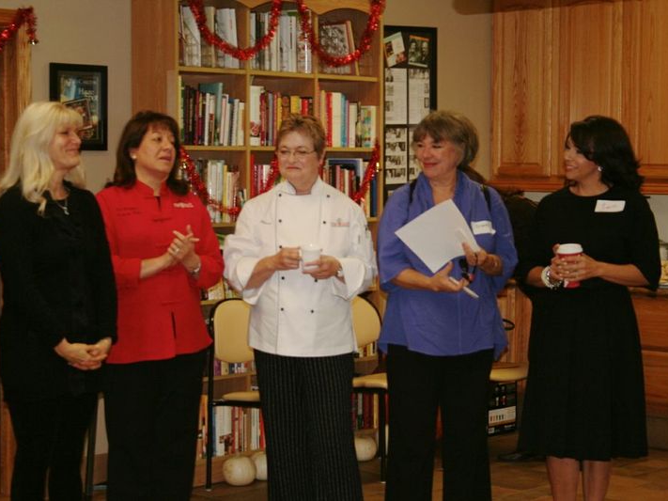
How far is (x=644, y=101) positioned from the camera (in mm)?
6138

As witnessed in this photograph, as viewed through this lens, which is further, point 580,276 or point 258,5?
point 258,5

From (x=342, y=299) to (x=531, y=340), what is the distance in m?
0.69

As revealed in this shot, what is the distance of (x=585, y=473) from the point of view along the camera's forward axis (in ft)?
13.0

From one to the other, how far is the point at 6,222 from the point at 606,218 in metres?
1.93

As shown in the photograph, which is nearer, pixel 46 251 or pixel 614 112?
pixel 46 251

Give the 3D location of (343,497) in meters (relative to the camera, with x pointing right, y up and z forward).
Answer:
(0.03, -0.83, 3.88)

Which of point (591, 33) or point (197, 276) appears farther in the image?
point (591, 33)

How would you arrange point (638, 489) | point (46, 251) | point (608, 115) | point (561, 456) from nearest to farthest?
1. point (46, 251)
2. point (561, 456)
3. point (638, 489)
4. point (608, 115)

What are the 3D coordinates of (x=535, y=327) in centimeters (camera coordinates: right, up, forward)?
(70, -27, 398)

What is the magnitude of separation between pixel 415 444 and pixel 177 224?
1068 millimetres

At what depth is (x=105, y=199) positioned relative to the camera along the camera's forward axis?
3749 mm

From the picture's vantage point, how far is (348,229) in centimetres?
384

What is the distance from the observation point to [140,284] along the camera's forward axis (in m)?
3.71

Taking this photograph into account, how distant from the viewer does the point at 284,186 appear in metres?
3.87

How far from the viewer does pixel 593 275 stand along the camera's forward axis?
3762 millimetres

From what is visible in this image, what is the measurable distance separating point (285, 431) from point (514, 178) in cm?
330

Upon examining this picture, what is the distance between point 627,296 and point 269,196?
1.27 metres

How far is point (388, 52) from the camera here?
20.7ft

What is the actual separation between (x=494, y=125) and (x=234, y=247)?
3280 mm

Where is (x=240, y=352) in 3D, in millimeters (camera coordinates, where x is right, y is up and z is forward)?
(-412, -445, 5049)

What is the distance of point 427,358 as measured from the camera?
3727 millimetres

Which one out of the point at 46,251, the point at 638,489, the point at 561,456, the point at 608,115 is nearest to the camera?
the point at 46,251
